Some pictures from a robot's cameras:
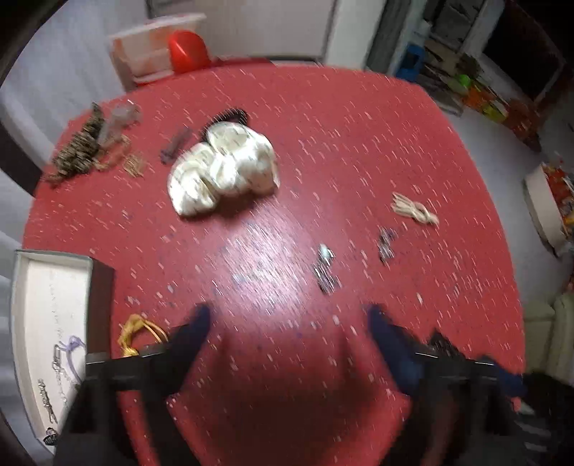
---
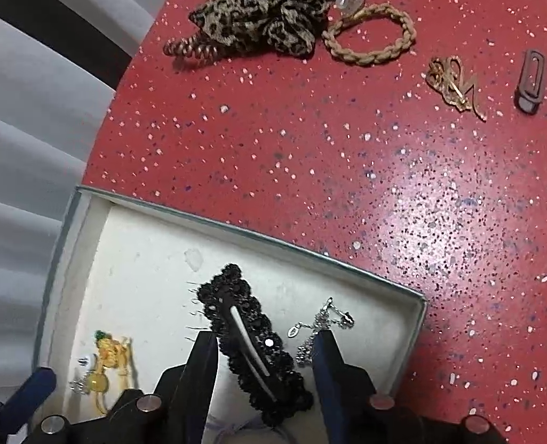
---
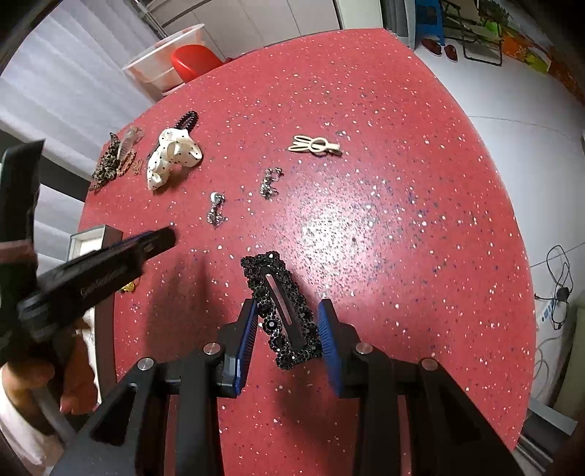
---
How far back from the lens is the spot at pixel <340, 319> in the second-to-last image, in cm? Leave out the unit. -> 13.9
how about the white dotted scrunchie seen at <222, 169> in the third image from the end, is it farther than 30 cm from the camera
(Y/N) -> N
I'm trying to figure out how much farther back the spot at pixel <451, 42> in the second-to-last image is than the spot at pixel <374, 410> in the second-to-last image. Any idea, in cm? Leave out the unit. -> 8.9
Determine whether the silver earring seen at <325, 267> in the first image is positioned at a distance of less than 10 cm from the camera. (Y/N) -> N
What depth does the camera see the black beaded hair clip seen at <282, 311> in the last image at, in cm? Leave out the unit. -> 12.5
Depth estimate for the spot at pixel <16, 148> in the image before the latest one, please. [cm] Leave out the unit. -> 29.3
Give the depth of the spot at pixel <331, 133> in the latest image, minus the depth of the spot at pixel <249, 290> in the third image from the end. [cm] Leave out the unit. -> 4.1
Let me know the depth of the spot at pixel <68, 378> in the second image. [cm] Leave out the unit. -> 19.5
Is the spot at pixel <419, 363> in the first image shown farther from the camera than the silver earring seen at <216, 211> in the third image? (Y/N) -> N
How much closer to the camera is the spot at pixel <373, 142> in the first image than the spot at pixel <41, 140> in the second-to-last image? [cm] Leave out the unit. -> 9.5
